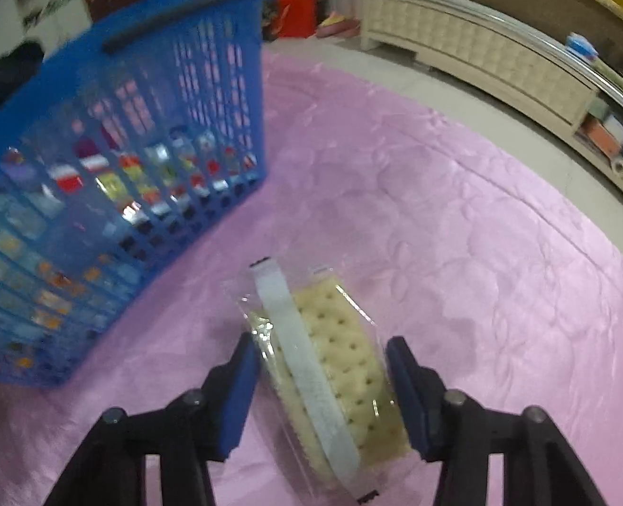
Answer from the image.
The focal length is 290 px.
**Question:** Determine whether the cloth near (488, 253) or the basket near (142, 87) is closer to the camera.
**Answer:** I'd say the basket.

